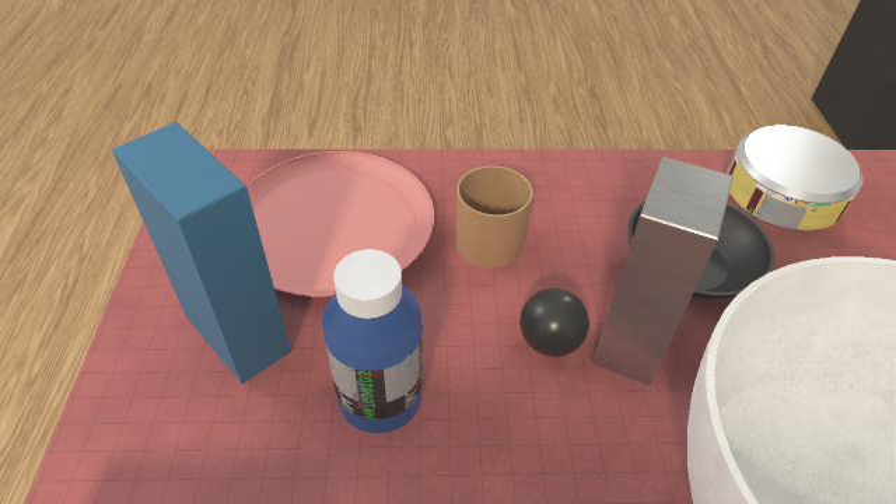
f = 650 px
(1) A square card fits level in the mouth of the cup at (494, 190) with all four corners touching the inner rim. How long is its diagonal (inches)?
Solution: 1.8
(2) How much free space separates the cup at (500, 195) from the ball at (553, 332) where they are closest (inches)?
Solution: 1.8
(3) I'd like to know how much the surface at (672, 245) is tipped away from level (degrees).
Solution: 90
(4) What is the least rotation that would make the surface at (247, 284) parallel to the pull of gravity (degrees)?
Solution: 0
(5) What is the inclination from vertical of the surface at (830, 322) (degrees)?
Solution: 12
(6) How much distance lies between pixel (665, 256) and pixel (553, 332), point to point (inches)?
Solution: 3.2
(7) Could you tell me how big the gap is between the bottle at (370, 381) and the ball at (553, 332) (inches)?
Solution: 2.4
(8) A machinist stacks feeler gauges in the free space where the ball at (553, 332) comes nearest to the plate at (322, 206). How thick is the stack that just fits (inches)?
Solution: 3.2
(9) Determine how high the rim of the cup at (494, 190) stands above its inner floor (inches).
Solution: 1.8
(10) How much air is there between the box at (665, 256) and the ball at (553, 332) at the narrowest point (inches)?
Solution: 0.3
